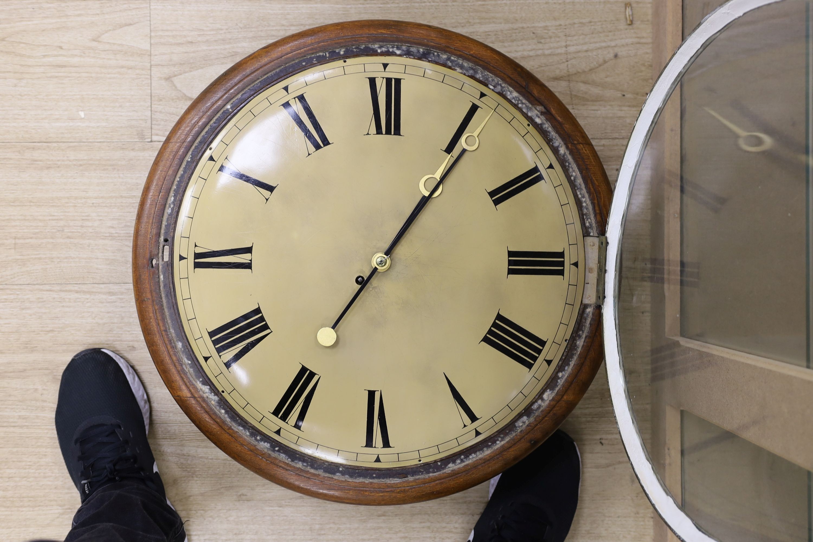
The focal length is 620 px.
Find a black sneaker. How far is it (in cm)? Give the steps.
Pixel: (104, 423)
Edges: (89, 350), (115, 482)
Apparent span = √((115 − 89)² + (482 − 350)²) = 135 px
Physical span ≈ 17.6 cm
Distance from the camera = focal length × physical span ÷ apparent span = 620 × 17.6 ÷ 135 = 80.8 cm
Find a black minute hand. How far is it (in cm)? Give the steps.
Pixel: (412, 219)
Edges: (321, 342), (492, 110)
Apparent span = √((492 − 321)² + (342 − 110)²) = 288 px
Physical span ≈ 30.0 cm
Distance from the camera = focal length × physical span ÷ apparent span = 620 × 30.0 ÷ 288 = 64.6 cm
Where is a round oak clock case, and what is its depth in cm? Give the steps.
Pixel: (272, 258)
Edges: (367, 502), (376, 21)
Apparent span = √((376 − 367)² + (502 − 21)²) = 481 px
Physical span ≈ 50.8 cm
Distance from the camera = focal length × physical span ÷ apparent span = 620 × 50.8 ÷ 481 = 65.5 cm
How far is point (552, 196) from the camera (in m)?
0.663
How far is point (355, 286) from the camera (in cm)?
64.1
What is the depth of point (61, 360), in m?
0.827
